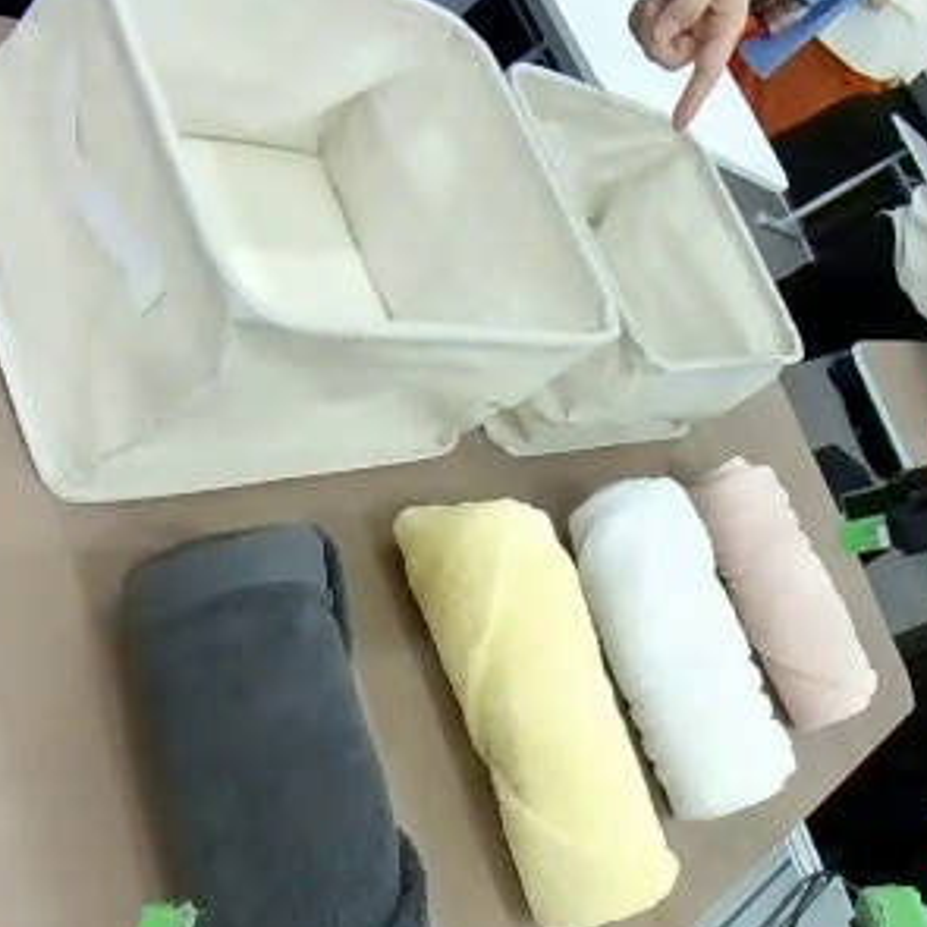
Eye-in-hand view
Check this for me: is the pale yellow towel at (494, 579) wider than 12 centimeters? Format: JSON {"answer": false}
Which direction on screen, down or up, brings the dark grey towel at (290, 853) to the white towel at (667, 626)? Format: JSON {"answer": "up"}
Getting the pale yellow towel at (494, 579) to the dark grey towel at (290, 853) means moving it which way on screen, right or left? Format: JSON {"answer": "left"}
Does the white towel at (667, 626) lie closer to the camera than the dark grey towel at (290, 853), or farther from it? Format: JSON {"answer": "farther"}
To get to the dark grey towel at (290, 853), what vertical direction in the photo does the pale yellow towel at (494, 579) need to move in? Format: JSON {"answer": "down"}
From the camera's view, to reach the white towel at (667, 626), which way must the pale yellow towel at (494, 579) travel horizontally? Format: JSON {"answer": "right"}
